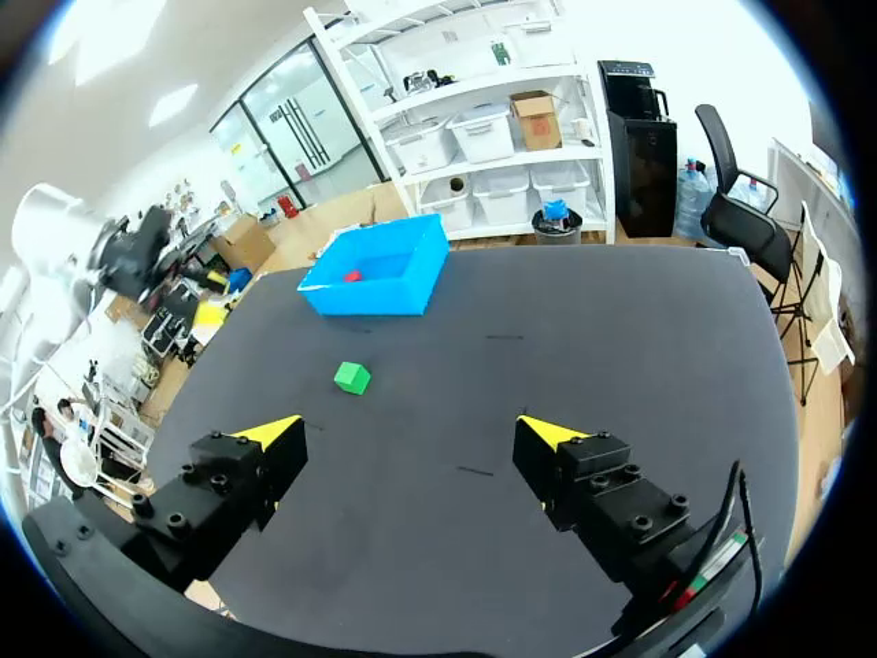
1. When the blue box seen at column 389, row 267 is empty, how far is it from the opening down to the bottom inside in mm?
70
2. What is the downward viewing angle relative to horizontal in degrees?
45
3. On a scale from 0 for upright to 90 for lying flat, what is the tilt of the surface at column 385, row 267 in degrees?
88
